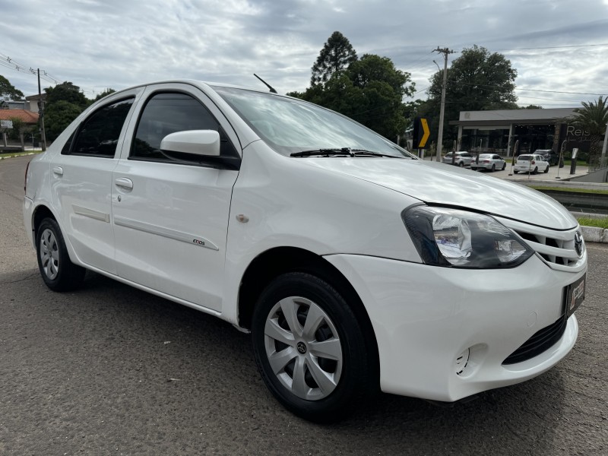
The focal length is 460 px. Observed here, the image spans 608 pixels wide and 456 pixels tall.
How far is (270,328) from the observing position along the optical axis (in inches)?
89.7

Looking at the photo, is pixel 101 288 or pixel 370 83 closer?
pixel 101 288

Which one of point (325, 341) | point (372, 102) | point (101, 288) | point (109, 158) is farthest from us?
point (372, 102)

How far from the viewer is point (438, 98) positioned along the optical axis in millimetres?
69938

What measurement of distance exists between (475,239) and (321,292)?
0.68 metres

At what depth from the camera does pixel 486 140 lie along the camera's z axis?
5578 cm

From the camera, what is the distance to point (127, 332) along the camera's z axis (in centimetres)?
326

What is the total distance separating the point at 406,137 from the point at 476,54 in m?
23.7

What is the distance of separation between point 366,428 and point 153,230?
1.68 m

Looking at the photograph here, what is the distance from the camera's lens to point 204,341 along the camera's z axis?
3.14m

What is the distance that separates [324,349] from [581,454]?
3.96ft

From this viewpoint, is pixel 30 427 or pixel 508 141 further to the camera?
pixel 508 141

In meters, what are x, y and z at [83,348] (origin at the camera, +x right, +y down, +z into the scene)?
(-1.44, 0.79, 2.99)

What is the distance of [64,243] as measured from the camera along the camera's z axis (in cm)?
380

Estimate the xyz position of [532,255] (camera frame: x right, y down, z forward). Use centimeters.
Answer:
(95, 12, 192)

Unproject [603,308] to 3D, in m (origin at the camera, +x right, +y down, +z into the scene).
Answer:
(2.40, 0.64, 3.69)

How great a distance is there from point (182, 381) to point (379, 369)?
1.23m

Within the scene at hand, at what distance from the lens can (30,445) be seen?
6.71 feet

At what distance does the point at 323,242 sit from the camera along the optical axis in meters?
2.01

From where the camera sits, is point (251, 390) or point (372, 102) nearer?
point (251, 390)

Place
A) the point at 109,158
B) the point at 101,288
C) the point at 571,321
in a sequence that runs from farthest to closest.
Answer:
the point at 101,288
the point at 109,158
the point at 571,321

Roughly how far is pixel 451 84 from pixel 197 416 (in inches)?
3039

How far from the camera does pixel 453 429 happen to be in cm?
220
